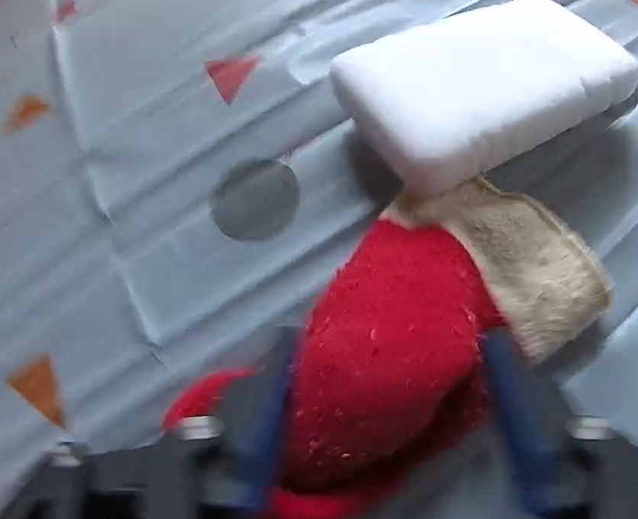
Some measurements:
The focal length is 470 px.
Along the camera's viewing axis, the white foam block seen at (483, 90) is 12.3 centimetres out.
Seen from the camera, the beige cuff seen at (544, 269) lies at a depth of 11.2 centimetres.
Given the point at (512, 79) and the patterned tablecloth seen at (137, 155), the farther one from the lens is the patterned tablecloth seen at (137, 155).
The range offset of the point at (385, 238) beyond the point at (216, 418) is 3.8 centimetres.
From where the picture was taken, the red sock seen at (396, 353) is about 10.2 centimetres away.
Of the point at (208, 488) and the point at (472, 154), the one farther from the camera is the point at (472, 154).
